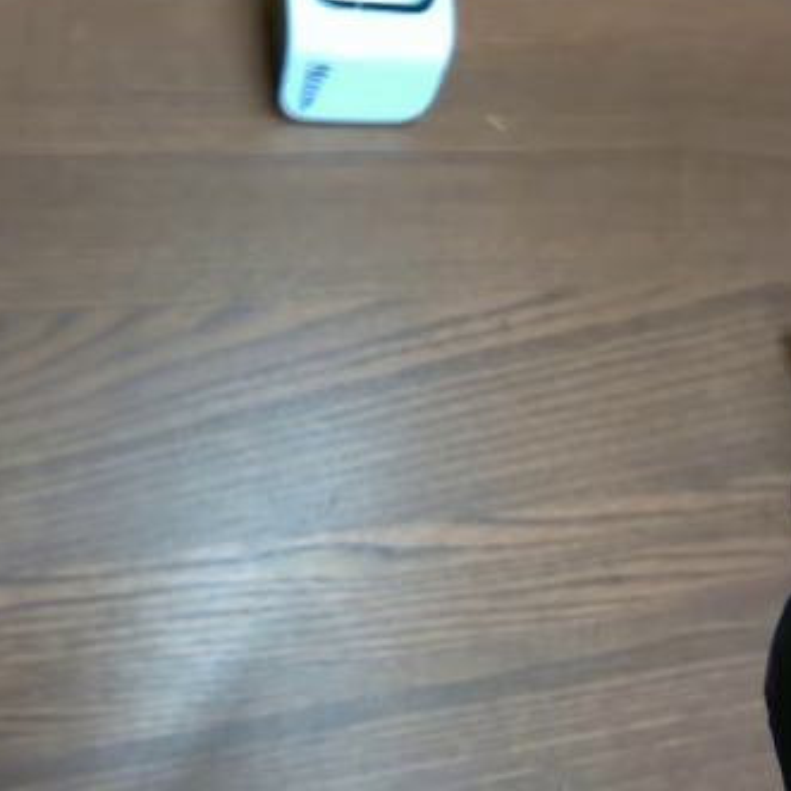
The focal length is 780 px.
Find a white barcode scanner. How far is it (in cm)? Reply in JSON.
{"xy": [369, 27], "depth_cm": 39.9}
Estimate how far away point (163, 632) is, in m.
0.33
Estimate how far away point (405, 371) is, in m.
0.40
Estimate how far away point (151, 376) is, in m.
0.37
